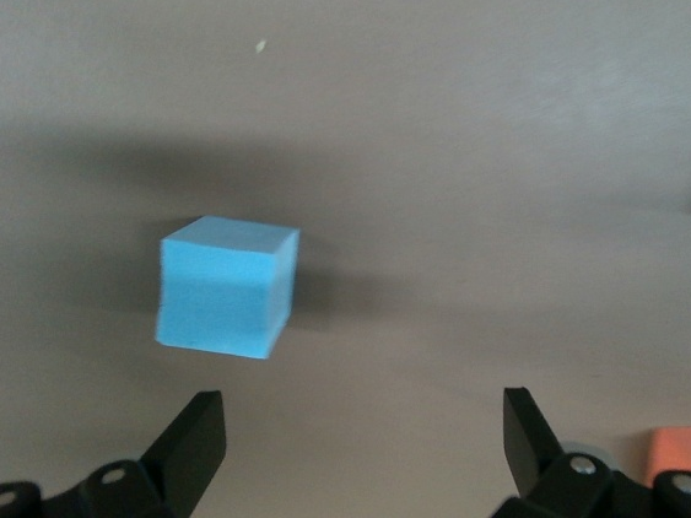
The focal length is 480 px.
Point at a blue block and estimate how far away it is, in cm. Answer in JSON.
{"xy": [227, 269], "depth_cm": 24.7}
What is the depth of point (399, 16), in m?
0.275
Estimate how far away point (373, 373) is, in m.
0.323
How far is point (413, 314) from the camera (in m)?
0.314
